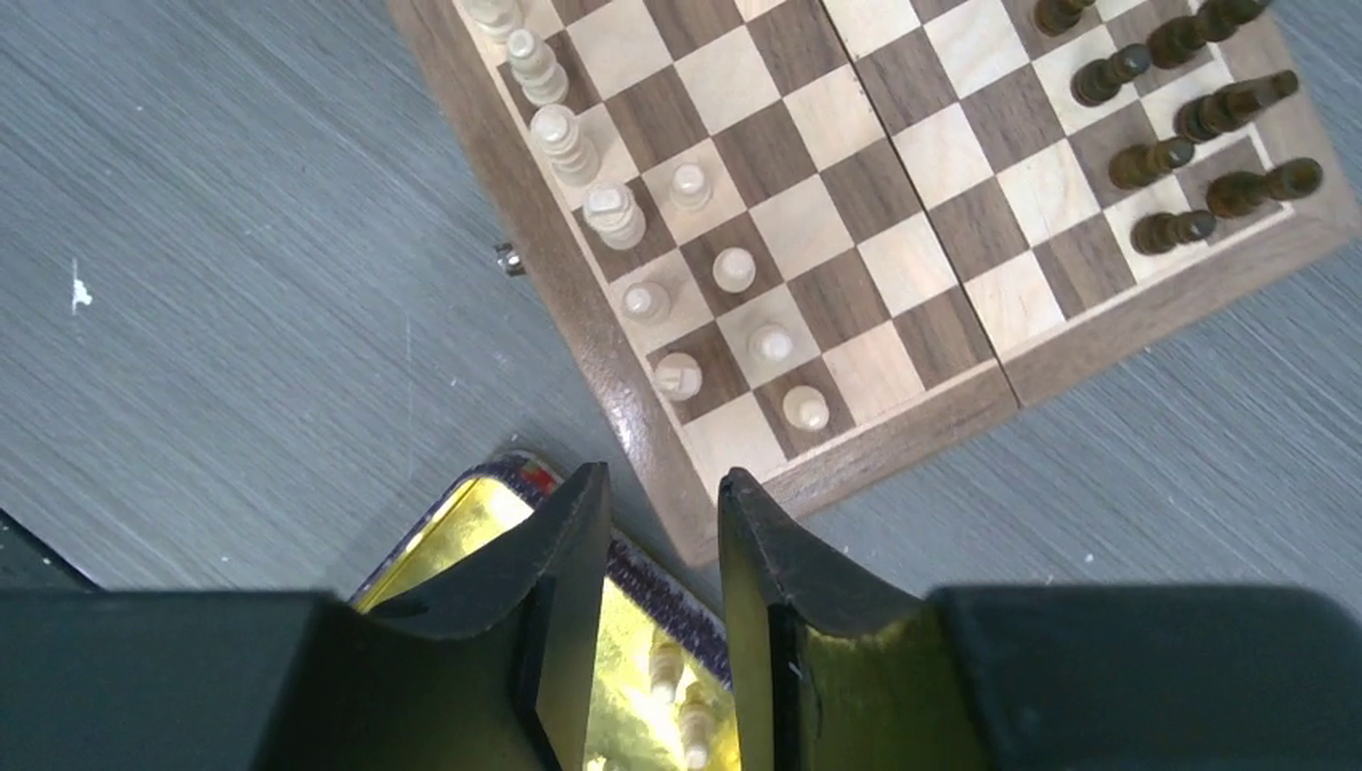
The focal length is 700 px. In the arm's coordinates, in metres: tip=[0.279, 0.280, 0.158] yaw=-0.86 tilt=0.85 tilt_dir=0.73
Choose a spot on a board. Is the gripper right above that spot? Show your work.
Board: pixel (895, 148)
Going straight down, the gripper lands at: (670, 432)
Error right in the picture ~ 0.085 m
Error up in the picture ~ 0.106 m
Picture right, in the arm's axes = (cos(yaw), sin(yaw)) = (cos(-0.86), sin(-0.86)) = (0.652, -0.758)
Picture up, in the arm's axes = (-sin(yaw), cos(yaw)) = (0.758, 0.652)
Move = error right * picture right + error up * picture up = 0.085 * (0.652, -0.758) + 0.106 * (0.758, 0.652) = (0.136, 0.005) m
Target = tip + move = (0.279, 0.280) + (0.136, 0.005) = (0.415, 0.285) m
Distance to move = sqrt(0.136**2 + 0.005**2) = 0.136 m
Lined up (within 0.02 m)? 0.136 >= 0.02, so no
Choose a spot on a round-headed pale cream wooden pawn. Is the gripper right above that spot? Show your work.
Round-headed pale cream wooden pawn: pixel (807, 405)
Going straight down, the gripper lands at: (670, 432)
Error right in the picture ~ 0.049 m
Error up in the picture ~ 0.011 m
Picture right, in the arm's axes = (cos(yaw), sin(yaw)) = (cos(-0.86), sin(-0.86)) = (0.652, -0.758)
Picture up, in the arm's axes = (-sin(yaw), cos(yaw)) = (0.758, 0.652)
Move = error right * picture right + error up * picture up = 0.049 * (0.652, -0.758) + 0.011 * (0.758, 0.652) = (0.040, -0.030) m
Target = tip + move = (0.279, 0.280) + (0.040, -0.030) = (0.319, 0.250) m
Distance to move = sqrt(0.040**2 + (-0.030)**2) = 0.050 m
Lined up (within 0.02 m)? 0.050 >= 0.02, so no
